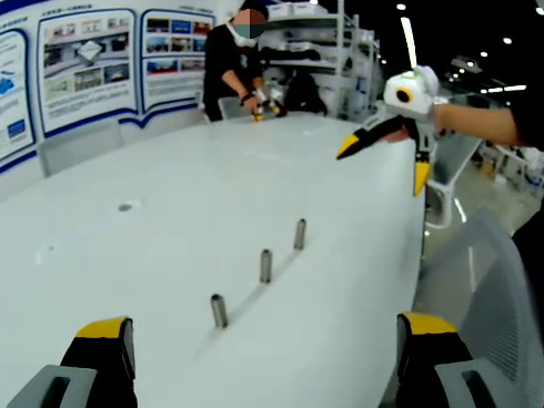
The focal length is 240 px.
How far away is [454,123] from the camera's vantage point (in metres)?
0.311

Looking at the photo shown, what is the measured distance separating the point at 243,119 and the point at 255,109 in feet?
0.498

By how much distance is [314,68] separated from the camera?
7.662ft

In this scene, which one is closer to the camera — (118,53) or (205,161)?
(205,161)

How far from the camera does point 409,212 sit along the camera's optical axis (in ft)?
1.727

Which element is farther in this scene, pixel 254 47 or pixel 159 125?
pixel 159 125

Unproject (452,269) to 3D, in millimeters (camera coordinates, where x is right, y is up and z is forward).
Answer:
(299, -106, 293)

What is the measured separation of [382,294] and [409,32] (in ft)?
18.814

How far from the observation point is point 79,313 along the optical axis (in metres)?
0.228

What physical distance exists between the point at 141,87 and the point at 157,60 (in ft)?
1.045

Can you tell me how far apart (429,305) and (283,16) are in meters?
2.867

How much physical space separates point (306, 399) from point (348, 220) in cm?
36.8

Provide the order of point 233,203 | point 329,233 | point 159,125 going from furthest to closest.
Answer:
1. point 159,125
2. point 233,203
3. point 329,233

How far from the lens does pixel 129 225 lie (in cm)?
42.0

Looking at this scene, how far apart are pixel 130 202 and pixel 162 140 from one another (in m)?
0.605

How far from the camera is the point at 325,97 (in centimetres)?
238.3

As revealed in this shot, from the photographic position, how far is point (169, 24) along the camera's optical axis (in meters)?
1.686

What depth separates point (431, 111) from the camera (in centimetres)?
28.4

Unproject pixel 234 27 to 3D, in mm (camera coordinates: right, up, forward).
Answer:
(-227, 1165, 1211)

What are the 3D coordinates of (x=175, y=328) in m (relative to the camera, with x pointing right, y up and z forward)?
(-0.119, -0.157, 0.247)

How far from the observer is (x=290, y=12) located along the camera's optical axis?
6.514ft

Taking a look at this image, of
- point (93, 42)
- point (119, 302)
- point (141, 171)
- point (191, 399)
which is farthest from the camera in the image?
point (93, 42)

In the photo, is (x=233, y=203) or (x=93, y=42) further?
(x=93, y=42)
